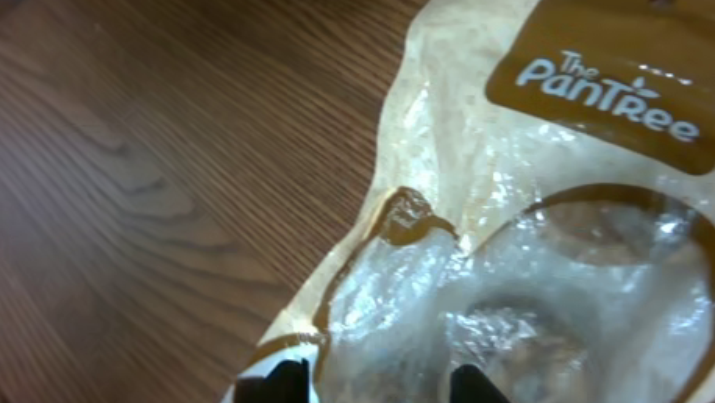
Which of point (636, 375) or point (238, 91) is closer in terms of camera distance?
point (636, 375)

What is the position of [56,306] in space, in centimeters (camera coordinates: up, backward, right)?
(-6.4, -31.6, -18.3)

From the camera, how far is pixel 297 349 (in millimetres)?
190

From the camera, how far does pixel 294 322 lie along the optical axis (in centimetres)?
19.7

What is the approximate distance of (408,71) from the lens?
0.19 metres

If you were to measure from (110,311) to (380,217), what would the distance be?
0.609 ft

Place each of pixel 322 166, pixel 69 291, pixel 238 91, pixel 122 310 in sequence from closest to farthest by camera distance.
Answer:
1. pixel 322 166
2. pixel 238 91
3. pixel 122 310
4. pixel 69 291

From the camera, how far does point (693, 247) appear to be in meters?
0.13

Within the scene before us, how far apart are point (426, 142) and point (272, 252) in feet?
0.30

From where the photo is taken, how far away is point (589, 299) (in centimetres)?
14.5

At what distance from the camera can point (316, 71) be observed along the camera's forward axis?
0.23 meters

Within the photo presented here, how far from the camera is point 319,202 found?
0.731 ft

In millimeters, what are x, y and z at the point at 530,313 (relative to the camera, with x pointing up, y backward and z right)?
(-35, -154, 53)

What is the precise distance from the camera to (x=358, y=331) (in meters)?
0.18

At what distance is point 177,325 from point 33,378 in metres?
0.14

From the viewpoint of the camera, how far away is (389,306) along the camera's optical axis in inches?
6.87

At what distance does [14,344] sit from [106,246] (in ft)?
0.37

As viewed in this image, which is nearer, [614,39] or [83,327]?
[614,39]

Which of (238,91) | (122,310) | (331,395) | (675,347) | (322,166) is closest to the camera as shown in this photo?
(675,347)

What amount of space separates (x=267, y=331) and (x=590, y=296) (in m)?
0.13

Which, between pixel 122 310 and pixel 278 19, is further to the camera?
pixel 122 310

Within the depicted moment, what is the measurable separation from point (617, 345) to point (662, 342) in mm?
12

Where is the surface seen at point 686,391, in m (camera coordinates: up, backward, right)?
(-0.054, -0.139, 0.094)
